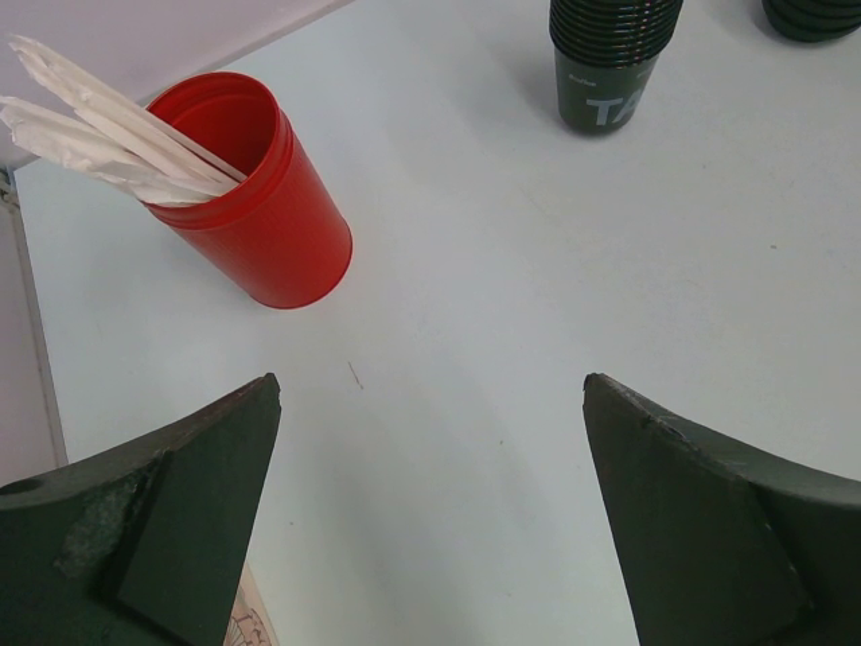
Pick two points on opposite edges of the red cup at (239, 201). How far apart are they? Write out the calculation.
Physical size ≈ 17.9 cm
Edges: (174, 86), (297, 305)
Apparent size = √((297 - 174)² + (305 - 86)²) = 251 px
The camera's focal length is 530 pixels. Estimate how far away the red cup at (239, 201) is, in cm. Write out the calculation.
Distance = focal length · physical size / apparent size = 530 · 17.9 / 251 = 37.8 cm
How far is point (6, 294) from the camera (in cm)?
48.3
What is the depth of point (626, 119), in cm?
44.7
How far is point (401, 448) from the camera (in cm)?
39.4
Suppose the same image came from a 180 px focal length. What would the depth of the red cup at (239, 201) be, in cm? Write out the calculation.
Distance = focal length · physical size / apparent size = 180 · 17.9 / 251 = 12.8 cm
